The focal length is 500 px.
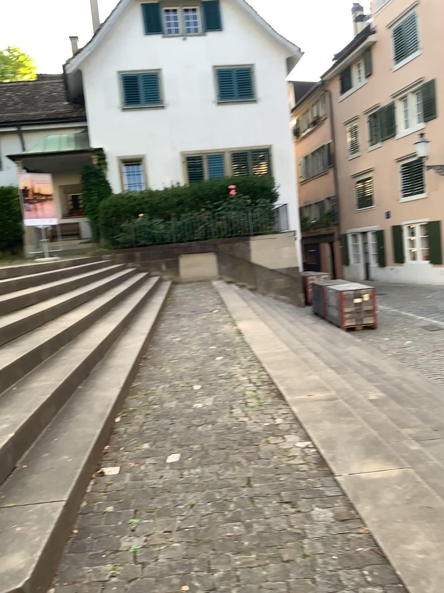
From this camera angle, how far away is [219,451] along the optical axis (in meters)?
2.63

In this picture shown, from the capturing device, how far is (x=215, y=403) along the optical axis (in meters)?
3.42

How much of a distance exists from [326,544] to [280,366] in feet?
8.03

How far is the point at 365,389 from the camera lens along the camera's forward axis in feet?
12.6

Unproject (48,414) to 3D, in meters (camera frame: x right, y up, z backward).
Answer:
(-0.98, -0.71, -2.81)

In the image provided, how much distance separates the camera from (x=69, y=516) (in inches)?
75.4

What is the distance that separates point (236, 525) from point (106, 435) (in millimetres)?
1048

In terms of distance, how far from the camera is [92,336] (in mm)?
4781

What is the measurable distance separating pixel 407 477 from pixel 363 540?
1.78 ft

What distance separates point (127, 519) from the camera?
2.05m

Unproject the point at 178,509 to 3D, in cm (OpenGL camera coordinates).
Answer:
(-18, -93, -210)

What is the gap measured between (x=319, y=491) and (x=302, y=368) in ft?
6.54

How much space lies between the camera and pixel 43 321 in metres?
4.68

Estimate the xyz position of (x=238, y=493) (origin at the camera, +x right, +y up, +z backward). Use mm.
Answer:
(76, -897, -2191)

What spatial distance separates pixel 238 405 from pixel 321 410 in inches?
22.0

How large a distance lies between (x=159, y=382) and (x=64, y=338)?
103 centimetres

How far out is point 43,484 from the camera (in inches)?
83.7

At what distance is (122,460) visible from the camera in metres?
2.57
